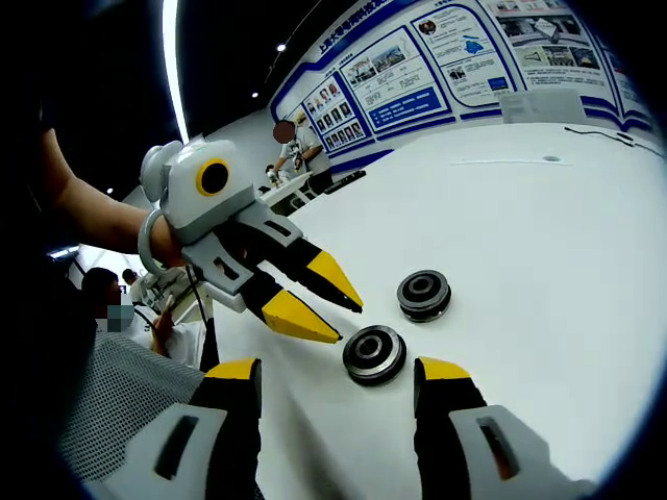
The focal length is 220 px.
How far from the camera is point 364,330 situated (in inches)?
5.94

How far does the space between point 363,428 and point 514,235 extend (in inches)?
8.41

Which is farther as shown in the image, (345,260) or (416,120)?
(416,120)

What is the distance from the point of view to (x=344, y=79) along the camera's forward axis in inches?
84.61

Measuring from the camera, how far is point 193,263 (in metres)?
0.134

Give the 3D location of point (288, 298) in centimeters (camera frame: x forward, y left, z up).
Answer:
(12.9, 3.0, -2.4)

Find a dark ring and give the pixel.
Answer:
(375, 380)

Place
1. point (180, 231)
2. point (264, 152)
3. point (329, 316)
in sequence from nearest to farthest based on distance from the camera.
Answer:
point (180, 231) < point (329, 316) < point (264, 152)

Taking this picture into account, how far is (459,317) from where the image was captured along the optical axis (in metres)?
0.140

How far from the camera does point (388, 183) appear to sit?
19.48 inches

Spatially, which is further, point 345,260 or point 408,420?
point 345,260

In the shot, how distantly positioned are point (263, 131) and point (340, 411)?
4908 mm

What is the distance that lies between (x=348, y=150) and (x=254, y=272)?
3.409 metres

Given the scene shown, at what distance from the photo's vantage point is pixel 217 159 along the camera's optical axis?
0.123 metres

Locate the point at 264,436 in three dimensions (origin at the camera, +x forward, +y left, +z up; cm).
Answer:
(12.0, 5.6, -13.5)

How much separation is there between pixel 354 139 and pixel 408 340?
10.584 ft

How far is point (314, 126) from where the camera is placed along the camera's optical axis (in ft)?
10.632

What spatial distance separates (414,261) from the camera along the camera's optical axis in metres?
0.218
